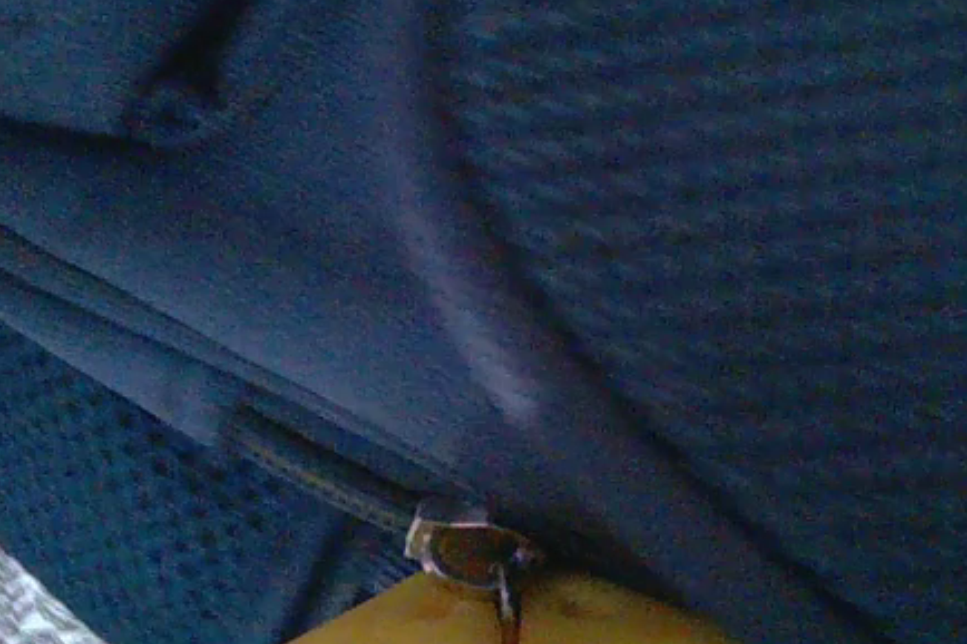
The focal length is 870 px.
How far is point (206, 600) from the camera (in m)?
0.11
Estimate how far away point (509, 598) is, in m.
0.08
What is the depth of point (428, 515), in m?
0.08
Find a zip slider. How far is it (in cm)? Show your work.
Pixel: (457, 547)
Edges: (422, 501), (518, 598)
Span in the image = sqrt((518 - 422)^2 + (598 - 501)^2) = 136 px
True span ≈ 1.3 cm
Distance from the camera = focal length * true span / span in the image = 870 * 1.3 / 136 = 8.3 cm
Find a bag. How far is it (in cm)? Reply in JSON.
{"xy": [660, 157], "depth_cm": 6.2}
